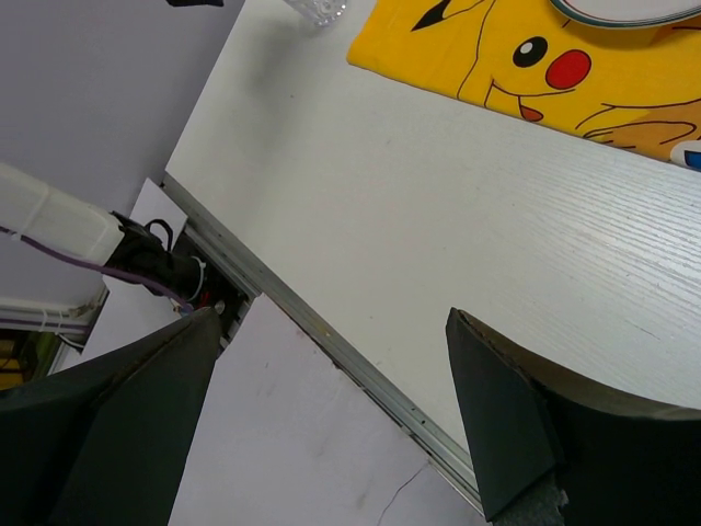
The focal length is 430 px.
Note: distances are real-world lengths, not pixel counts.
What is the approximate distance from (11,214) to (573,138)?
0.525 metres

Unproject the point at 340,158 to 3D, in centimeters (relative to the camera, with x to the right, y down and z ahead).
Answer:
(-1.3, -13.3, 51.2)

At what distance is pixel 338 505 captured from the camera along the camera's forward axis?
0.416m

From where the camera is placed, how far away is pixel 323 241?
1.647 ft

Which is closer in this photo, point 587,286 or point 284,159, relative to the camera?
point 587,286

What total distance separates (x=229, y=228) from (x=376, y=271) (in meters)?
0.275

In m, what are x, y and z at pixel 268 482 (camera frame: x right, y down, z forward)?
(-0.092, 0.238, 0.477)

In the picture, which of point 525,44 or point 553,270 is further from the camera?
point 525,44

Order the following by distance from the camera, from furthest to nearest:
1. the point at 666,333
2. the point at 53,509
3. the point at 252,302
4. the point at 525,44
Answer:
the point at 252,302
the point at 525,44
the point at 666,333
the point at 53,509

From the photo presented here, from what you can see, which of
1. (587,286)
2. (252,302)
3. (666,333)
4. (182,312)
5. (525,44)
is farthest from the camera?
(182,312)

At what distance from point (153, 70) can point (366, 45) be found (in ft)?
1.394

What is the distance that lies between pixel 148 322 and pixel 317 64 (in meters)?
0.479

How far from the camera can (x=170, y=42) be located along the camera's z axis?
731mm

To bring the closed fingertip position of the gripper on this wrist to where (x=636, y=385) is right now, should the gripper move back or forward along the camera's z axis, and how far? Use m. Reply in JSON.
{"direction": "forward", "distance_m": 0.142}

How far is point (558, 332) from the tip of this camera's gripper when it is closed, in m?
0.247

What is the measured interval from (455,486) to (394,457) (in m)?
0.060

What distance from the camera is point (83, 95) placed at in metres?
0.689

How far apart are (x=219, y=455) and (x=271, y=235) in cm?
28.6

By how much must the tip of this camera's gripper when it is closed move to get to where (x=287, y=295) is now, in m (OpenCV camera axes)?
(-0.071, 0.015, 0.373)

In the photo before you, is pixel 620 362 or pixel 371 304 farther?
pixel 371 304

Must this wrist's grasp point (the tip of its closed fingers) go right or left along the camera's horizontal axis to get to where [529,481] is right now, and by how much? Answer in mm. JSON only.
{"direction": "right", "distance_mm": 41}

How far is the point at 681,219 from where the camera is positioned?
0.294 meters

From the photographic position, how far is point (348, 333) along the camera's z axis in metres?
0.453

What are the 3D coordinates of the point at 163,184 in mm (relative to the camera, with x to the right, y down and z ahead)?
(-352, -160, 803)

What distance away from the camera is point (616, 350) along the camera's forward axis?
30.3 centimetres

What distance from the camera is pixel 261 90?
2.118 feet

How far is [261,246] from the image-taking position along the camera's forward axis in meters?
0.571
